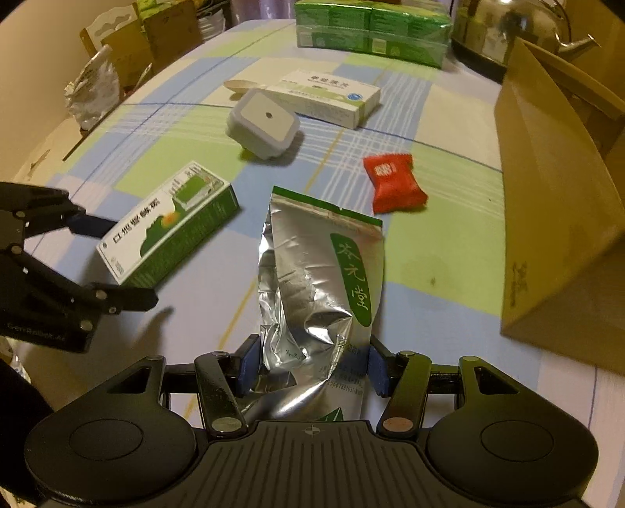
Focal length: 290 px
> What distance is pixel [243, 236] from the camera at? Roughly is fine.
That's 22 centimetres.
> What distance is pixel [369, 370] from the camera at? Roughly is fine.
That's 12 centimetres.
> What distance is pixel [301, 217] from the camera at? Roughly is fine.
That's 14 centimetres.
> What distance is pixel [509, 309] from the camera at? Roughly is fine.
That's 17 centimetres.
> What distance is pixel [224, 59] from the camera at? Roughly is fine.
That's 41 centimetres.
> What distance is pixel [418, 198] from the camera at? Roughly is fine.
That's 22 centimetres.
